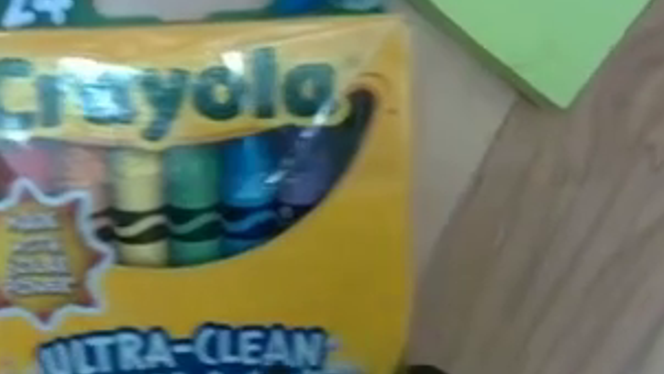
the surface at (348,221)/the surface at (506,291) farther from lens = The surface at (506,291).
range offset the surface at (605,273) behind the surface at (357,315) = 3.7 centimetres.
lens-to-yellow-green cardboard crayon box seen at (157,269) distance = 9.5 centimetres.
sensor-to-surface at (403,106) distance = 9.9 centimetres.
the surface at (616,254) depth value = 13.5 centimetres.
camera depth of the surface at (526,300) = 13.4 centimetres.
